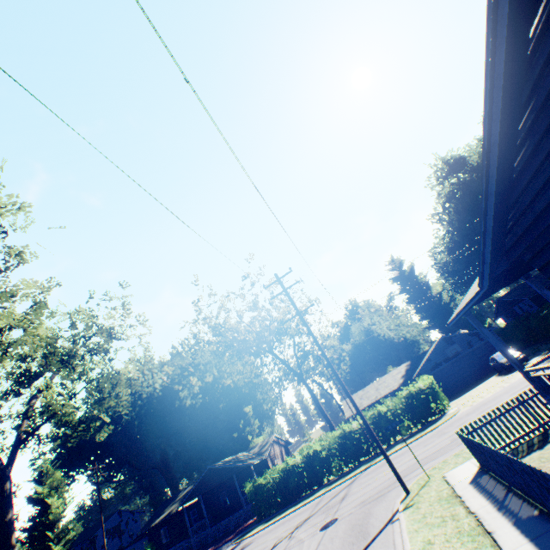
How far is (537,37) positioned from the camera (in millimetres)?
3648

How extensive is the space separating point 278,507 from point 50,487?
1415 inches

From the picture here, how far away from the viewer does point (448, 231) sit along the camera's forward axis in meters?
50.9

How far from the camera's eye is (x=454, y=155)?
48094 millimetres

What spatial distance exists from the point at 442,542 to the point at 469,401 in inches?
747

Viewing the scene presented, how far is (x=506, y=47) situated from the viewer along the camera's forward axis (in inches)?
141

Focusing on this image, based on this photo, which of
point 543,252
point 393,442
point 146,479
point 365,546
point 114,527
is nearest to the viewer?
point 543,252

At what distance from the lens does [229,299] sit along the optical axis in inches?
1526

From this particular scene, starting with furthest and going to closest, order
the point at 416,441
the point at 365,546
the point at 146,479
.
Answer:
the point at 146,479
the point at 416,441
the point at 365,546

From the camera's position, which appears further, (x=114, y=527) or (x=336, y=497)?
(x=114, y=527)

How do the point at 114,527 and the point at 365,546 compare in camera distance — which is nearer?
the point at 365,546

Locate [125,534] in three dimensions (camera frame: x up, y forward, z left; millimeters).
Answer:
(-49865, 52750, 28765)

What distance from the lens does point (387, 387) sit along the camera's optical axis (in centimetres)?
3862

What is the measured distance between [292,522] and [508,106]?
2329cm

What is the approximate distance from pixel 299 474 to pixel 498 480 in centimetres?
2125

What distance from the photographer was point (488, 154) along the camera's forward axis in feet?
15.3

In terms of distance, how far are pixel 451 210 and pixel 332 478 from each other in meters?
47.2

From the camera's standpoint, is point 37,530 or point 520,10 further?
point 37,530

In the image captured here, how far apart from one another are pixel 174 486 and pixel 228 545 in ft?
153

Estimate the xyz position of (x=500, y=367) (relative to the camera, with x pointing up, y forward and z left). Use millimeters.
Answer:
(-8551, 25453, -20880)

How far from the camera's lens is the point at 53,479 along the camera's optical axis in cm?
3941

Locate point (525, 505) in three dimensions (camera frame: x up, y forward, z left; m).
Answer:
(-5.44, 6.48, -5.90)

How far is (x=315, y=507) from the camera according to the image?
18.3 metres
